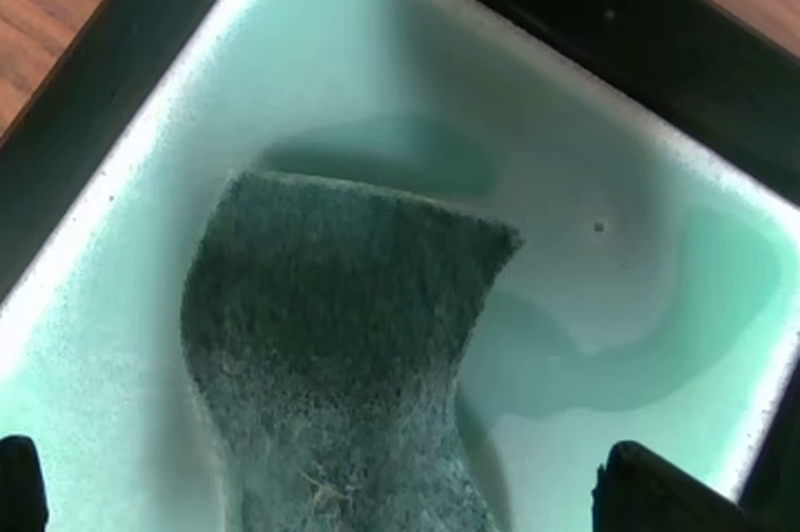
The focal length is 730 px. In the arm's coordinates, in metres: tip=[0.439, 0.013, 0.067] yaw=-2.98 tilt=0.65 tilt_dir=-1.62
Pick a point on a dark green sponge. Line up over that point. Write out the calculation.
Dark green sponge: at (350, 381)
Where the gripper would land: (283, 441)
Error right in the picture ≈ 0.013 m
Error up in the picture ≈ 0.011 m
Picture right, in the arm's axes = (cos(yaw), sin(yaw)) = (cos(-2.98), sin(-2.98)) = (-0.987, -0.161)
Picture up, in the arm's axes = (-sin(yaw), cos(yaw)) = (0.161, -0.987)
Move = error right · picture right + error up · picture up = 0.013 · (-0.987, -0.161) + 0.011 · (0.161, -0.987) = (-0.011, -0.013) m
Target = tip + move = (0.439, 0.013) + (-0.011, -0.013) = (0.428, 0.000) m
Length of the move = √((-0.011)² + (-0.013)²) = 0.017 m
Lined up already (within 0.02 m)? 0.017 < 0.02, so yes
